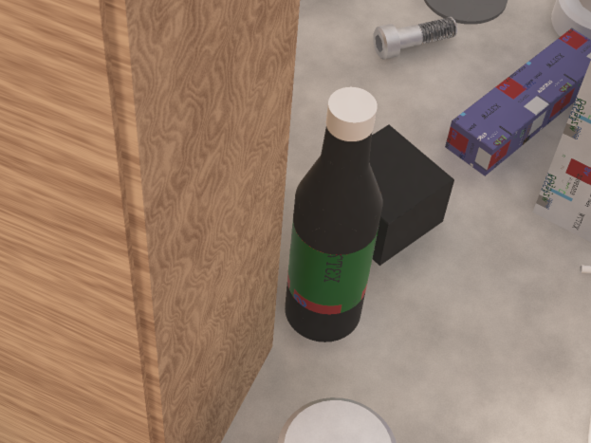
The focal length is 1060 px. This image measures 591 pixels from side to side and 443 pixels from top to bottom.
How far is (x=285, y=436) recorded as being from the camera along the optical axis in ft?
2.113

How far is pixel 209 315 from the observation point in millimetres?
597

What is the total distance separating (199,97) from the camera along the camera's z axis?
44.9 centimetres

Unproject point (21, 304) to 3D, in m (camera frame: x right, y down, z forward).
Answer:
(-0.142, 0.043, 0.545)

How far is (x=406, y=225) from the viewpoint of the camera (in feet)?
2.762

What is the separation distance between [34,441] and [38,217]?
271 millimetres

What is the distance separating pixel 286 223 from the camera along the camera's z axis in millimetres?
882

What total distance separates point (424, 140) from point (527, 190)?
0.100m

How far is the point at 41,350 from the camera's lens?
1.892 ft

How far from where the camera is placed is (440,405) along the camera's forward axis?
0.787m

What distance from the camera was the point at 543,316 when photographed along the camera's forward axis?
0.841 metres

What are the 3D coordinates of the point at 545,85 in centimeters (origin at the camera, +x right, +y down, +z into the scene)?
(22.2, -12.0, 94.6)

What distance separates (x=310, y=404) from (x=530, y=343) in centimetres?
23.9

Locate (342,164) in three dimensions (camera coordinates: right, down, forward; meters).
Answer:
(0.030, -0.036, 0.671)

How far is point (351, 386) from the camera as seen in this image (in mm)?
792

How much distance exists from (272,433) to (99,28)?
46.5cm
